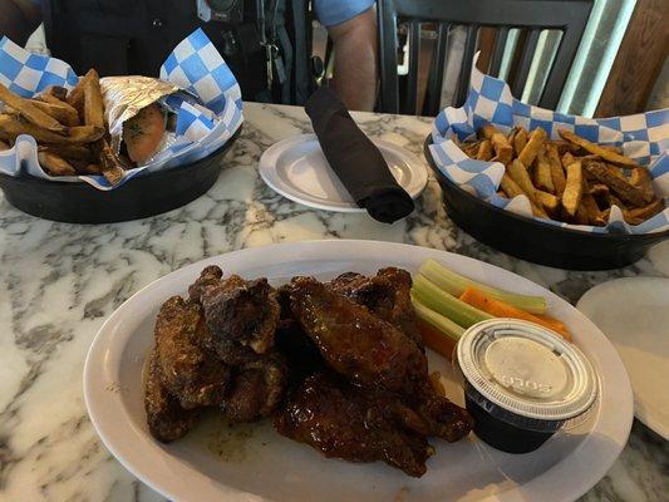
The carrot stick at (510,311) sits 20.5 inches from the camera.
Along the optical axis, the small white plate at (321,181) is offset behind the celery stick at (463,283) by 5.3 inches.
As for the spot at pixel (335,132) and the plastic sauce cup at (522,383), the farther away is the spot at pixel (335,132).
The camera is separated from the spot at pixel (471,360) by 17.6 inches.
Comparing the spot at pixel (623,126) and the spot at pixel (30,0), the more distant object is the spot at pixel (30,0).
